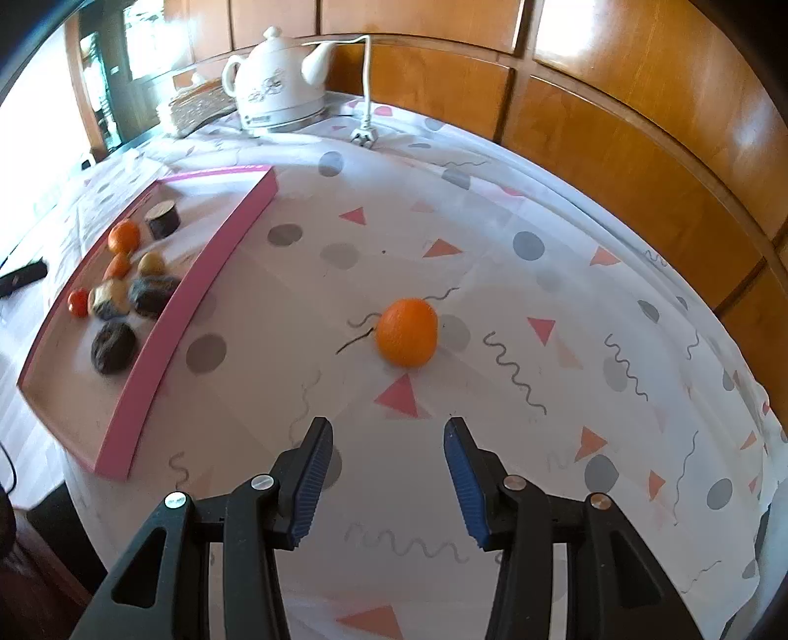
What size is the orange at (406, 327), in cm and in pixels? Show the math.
Physical size ≈ 3.9 cm
Opposite edges: (406, 299), (406, 367)
Size in pixels = 367 - 299 = 68 px
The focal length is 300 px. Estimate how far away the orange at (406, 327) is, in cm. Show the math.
Distance = focal length × physical size / size in pixels = 300 × 3.9 / 68 = 17.2 cm
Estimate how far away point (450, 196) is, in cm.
26.6
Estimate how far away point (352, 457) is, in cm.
15.9
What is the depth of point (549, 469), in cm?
16.1
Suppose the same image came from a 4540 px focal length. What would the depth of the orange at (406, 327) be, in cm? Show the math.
Distance = focal length × physical size / size in pixels = 4540 × 3.9 / 68 = 260.4 cm
